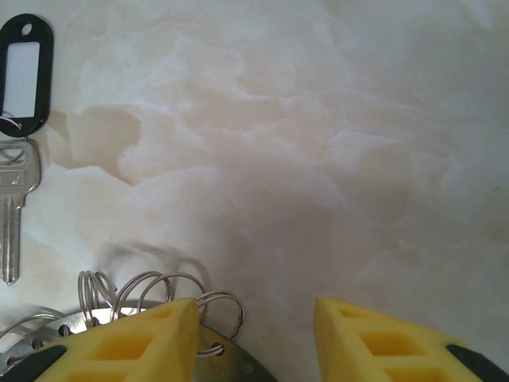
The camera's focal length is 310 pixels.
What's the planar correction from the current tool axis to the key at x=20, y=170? Left by 3.5 inches; up by 1.2 inches.
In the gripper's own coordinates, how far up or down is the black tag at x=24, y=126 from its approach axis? Up by 1.7 inches.
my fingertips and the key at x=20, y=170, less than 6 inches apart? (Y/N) Y.
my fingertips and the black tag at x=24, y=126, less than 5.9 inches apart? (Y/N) Y.
